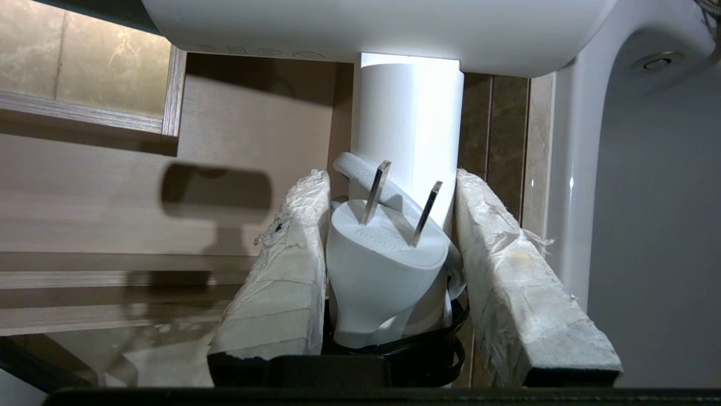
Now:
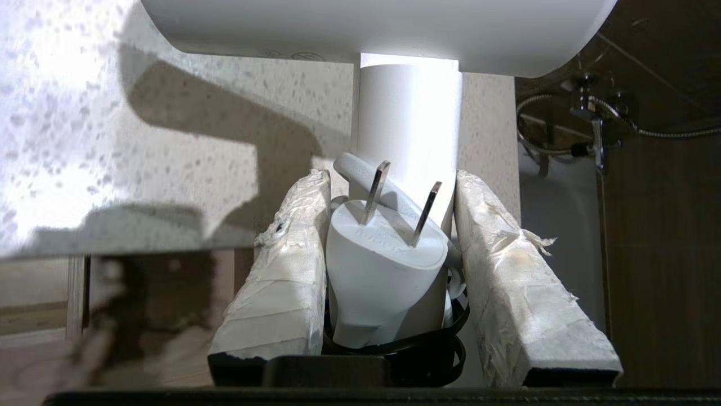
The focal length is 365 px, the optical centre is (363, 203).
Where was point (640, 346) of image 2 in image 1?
out of view
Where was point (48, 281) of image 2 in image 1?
[137, 106]
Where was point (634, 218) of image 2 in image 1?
out of view
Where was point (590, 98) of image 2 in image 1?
out of view
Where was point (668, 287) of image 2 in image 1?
out of view
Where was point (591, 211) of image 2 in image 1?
out of view
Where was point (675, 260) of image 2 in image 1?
out of view
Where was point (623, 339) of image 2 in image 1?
out of view
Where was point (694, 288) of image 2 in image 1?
out of view
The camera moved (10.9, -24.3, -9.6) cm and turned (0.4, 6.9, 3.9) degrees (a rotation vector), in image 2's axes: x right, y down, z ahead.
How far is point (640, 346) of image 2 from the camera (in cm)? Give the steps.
In image 1: out of view, so can't triangulate
Estimated depth ≈ 98.4 cm
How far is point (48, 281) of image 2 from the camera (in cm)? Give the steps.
In image 1: (137, 106)
Lens distortion: small
With the camera's turn undone = (137, 106) rotated by (-0.4, -6.9, -3.9) degrees = (65, 119)
Disparity in y = 119 - 281 = -162 px
Pixels from centre = 119 - 203 = -84 px
Depth = (focal length × move down - pixels from centre × move ahead) / disparity = (365 × (-24.3) - (-84) × (-9.6)) / (-162) = (-8869.5 - 806.4) / (-162) = -9675.9 / (-162) = 59.7 cm
